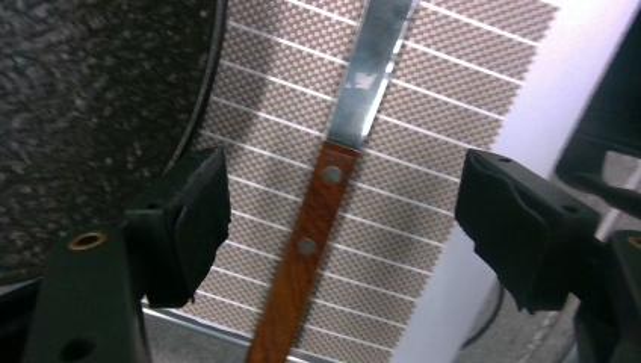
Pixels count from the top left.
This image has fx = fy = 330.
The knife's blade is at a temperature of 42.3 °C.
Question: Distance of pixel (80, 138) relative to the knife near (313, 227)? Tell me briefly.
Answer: From the knife near (313, 227) to pixel (80, 138) it is 8.5 cm.

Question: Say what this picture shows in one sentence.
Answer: A knife with a wooden handle lies on a striped, woven-looking surface between the two dark fingers of a gripper, with a speckled black object to the left.

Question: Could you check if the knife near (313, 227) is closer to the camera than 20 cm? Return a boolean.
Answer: True

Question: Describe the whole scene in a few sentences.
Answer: Two dark gripper fingers reach in from the left and right sides, with a wooden-handled knife lying diagonally between them on a beige-grey striped surface. A black, speckled object with a curved edge fills the upper left. On the right are a pale strip, a dark object and what looks like a cable.

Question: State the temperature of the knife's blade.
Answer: 42.3 °C

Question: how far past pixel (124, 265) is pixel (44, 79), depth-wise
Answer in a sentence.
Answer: Along the depth axis, pixel (44, 79) lies beyond pixel (124, 265) by 4.6 cm.

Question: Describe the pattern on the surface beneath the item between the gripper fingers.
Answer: Thin pale parallel lines over a fine woven-looking texture

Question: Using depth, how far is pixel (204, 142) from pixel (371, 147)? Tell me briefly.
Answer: The Euclidean distance from pixel (204, 142) to pixel (371, 147) measures 6.1 cm.

